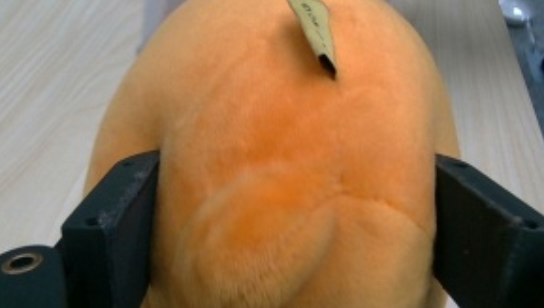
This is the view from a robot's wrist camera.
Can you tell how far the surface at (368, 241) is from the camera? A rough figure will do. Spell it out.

Seven centimetres.

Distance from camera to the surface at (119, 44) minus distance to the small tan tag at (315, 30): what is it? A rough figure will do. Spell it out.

Eighteen centimetres.

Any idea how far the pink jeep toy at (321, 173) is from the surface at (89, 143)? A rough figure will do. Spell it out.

Can't see any pink jeep toy.

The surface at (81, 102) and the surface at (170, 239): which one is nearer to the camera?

The surface at (170, 239).

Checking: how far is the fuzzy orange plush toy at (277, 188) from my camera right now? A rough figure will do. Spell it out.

Seven centimetres.

